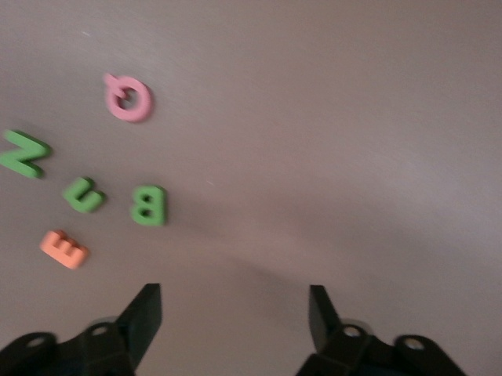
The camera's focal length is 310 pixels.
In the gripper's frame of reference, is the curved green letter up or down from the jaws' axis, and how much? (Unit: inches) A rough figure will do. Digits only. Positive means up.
+2

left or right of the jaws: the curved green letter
left

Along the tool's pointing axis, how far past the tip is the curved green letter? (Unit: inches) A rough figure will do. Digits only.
4

